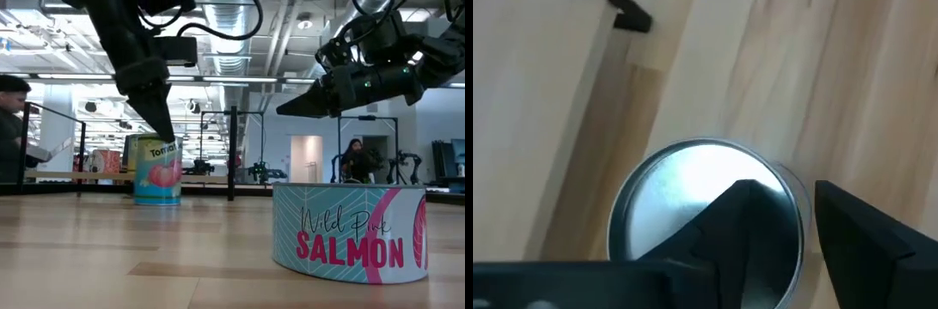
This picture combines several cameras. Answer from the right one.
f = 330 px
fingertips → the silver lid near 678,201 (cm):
3.5
